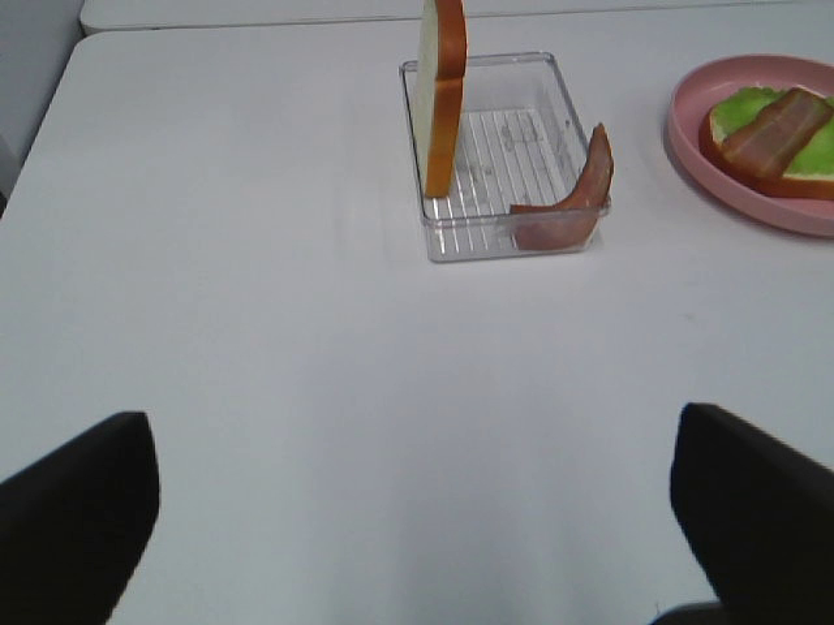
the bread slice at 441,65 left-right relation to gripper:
Right.
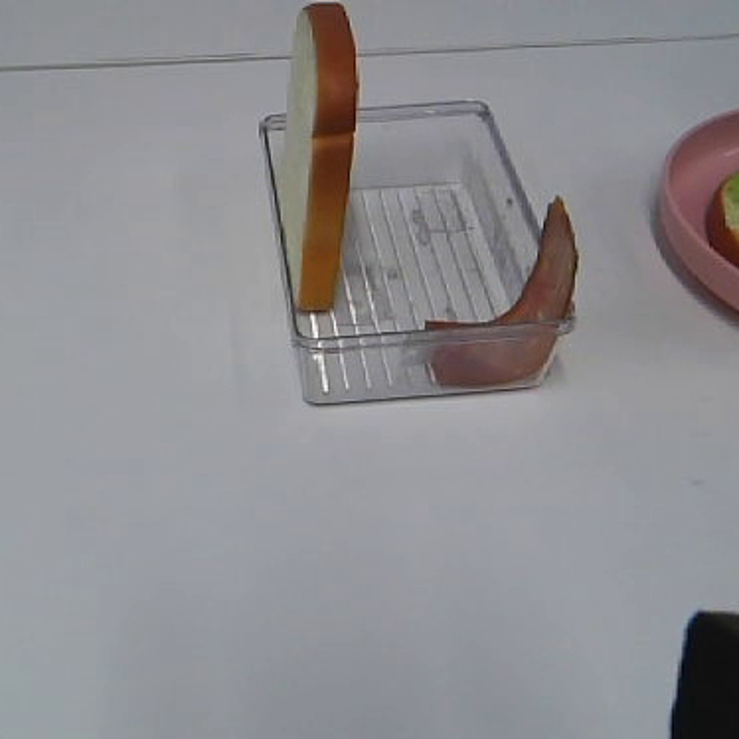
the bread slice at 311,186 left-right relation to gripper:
Right.
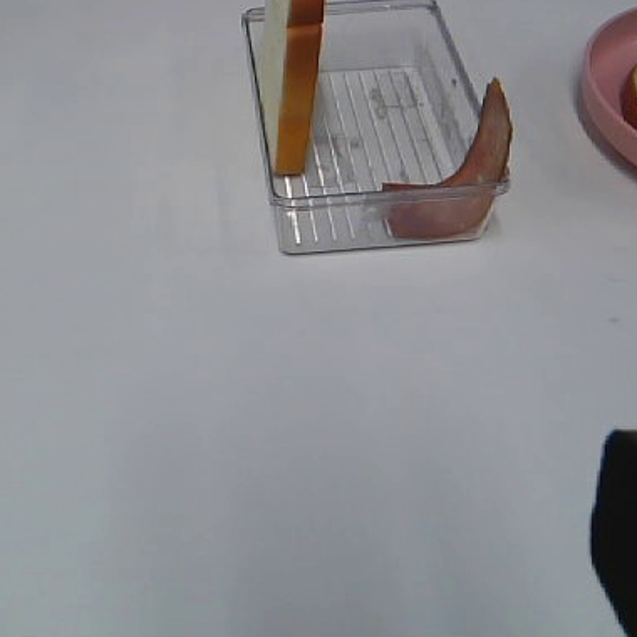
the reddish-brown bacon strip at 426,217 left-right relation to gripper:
Right.
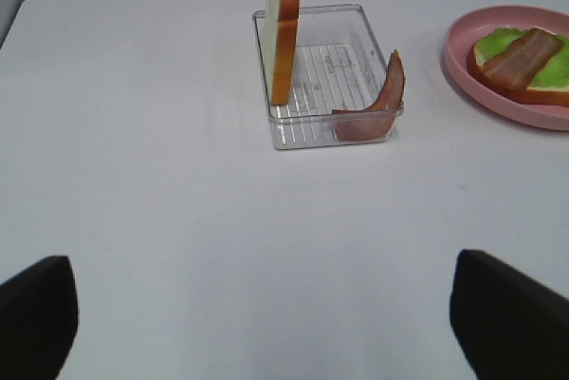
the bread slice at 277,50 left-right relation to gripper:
Right.
